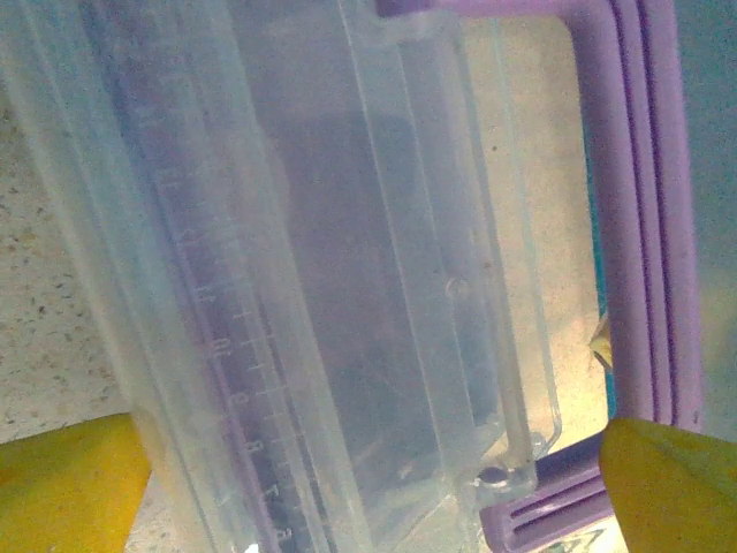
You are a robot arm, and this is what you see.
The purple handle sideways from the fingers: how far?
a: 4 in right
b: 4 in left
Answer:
a
